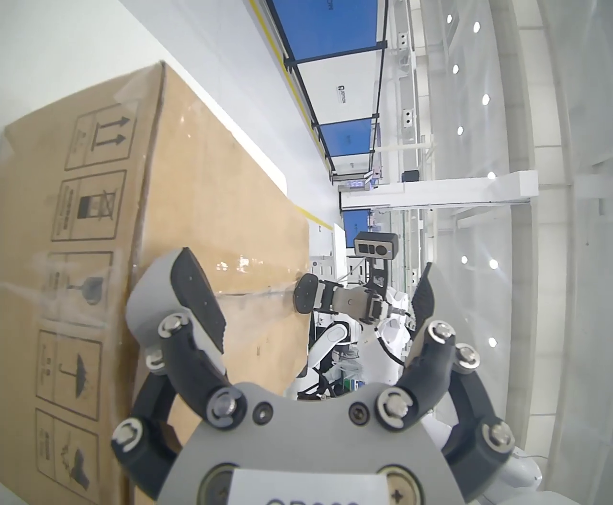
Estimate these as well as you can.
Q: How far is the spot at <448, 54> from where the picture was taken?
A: Around 17.3ft.
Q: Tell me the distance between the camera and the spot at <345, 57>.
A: Around 7.9ft.
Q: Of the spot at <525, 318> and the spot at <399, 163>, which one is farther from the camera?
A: The spot at <399, 163>.
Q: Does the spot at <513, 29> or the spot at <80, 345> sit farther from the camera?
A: The spot at <513, 29>.
